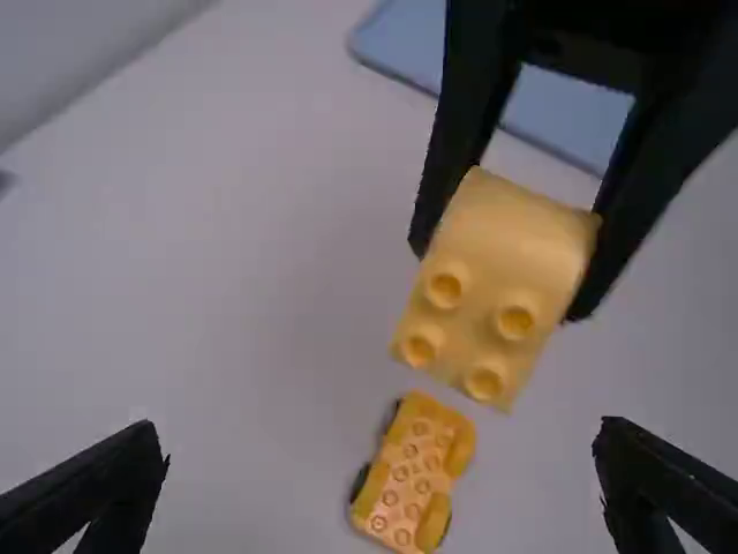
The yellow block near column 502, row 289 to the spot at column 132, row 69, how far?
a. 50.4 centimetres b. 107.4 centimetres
a
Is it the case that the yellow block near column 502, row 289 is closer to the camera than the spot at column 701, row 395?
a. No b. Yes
b
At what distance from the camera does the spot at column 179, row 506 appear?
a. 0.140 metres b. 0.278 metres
b
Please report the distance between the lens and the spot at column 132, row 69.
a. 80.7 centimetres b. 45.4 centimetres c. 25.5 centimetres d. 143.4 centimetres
b
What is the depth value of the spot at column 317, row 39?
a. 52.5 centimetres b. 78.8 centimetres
a
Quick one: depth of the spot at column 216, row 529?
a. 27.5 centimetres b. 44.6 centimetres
a
